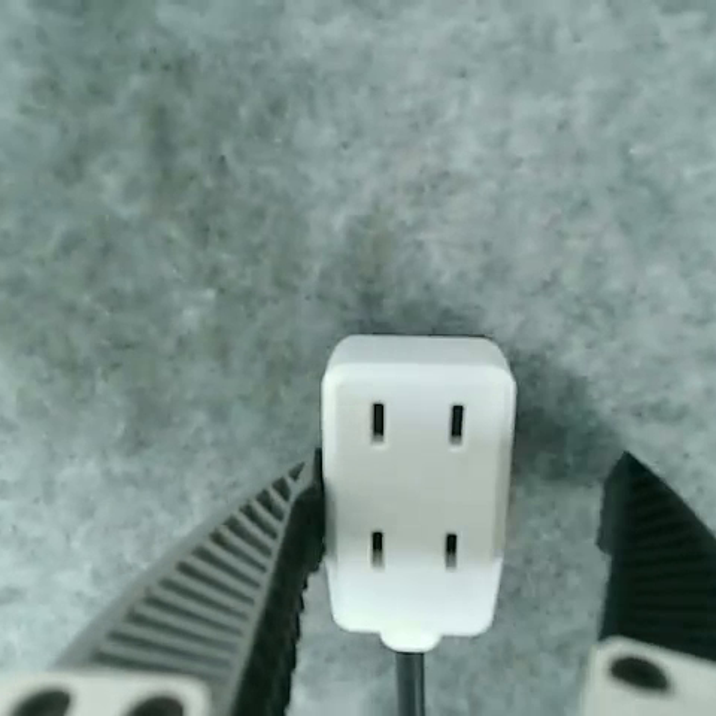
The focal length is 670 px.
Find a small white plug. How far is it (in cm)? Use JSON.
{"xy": [418, 410], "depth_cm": 10.0}
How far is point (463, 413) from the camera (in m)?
0.102
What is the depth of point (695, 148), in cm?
10.6
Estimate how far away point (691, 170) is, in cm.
10.7
